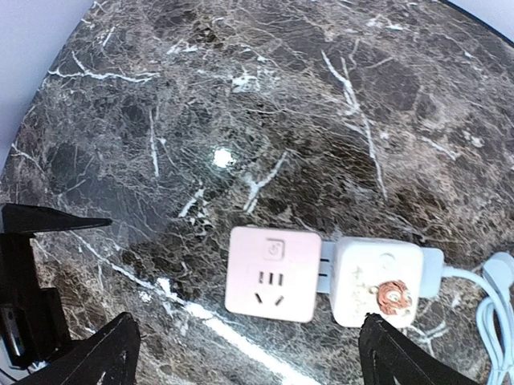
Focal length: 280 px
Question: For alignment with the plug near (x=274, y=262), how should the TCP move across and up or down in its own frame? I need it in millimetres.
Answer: Right 15 mm, down 26 mm.

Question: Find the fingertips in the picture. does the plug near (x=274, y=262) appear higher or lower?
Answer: Higher.

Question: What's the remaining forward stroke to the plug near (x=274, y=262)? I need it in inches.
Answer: 2.9 in.

